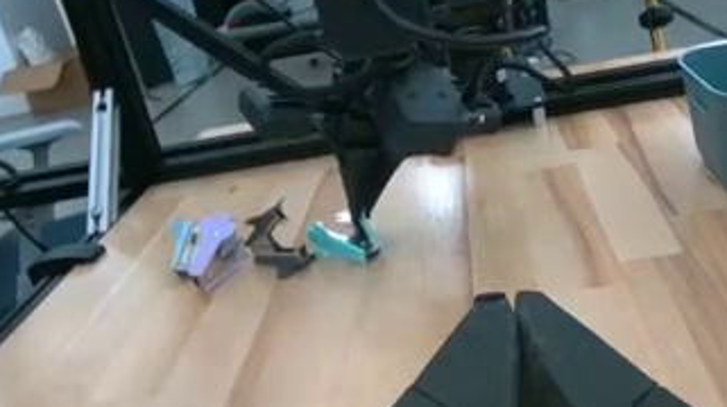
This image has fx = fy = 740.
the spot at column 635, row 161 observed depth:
579 millimeters
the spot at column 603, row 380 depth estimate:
74 millimeters
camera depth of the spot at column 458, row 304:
451 millimeters
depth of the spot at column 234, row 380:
435 millimeters
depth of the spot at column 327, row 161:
749 millimeters
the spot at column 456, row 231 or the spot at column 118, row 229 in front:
the spot at column 456, row 231
